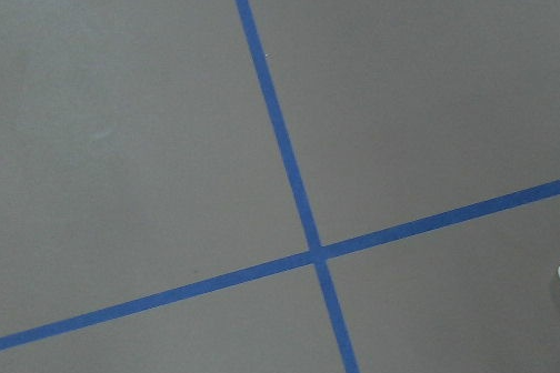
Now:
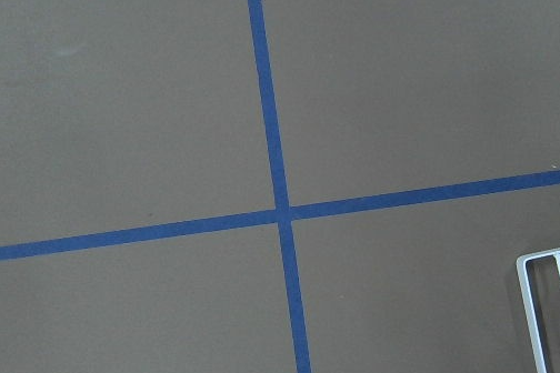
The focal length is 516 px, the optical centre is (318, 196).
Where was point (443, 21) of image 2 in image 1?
[445, 43]
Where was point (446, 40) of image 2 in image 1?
[450, 61]
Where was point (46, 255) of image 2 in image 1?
[110, 322]
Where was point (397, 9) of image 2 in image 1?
[397, 40]
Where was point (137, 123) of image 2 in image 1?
[172, 189]
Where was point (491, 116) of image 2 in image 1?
[508, 128]
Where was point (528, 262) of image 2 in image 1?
out of view
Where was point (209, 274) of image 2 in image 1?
[257, 321]
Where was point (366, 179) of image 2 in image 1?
[392, 209]
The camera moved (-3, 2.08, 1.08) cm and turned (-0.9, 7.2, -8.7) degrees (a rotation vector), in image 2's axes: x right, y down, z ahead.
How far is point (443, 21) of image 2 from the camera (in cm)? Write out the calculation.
Same point in image 1: (445, 43)
Lens distortion: small
Corrected for the turn = (445, 43) rotated by (0.9, -7.2, 8.7) degrees = (400, 54)
Shift in x = 400 - 443 = -43 px
Pixels from centre = 400 - 318 = 82 px
Depth = (focal length * move right - pixels from centre * move ahead) / shift = (516 * (-3) - 82 * 1.08) / (-43) = (-1548 - 88.56) / (-43) = -1636.56 / (-43) = 38.1 cm
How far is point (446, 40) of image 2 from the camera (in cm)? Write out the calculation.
Same point in image 1: (450, 61)
Lens distortion: small
Corrected for the turn = (450, 61) rotated by (0.9, -7.2, 8.7) degrees = (402, 72)
Shift in x = 402 - 446 = -44 px
Pixels from centre = 402 - 318 = 84 px
Depth = (focal length * move right - pixels from centre * move ahead) / shift = (516 * (-3) - 84 * 1.08) / (-44) = (-1548 - 90.72) / (-44) = -1638.72 / (-44) = 37.2 cm
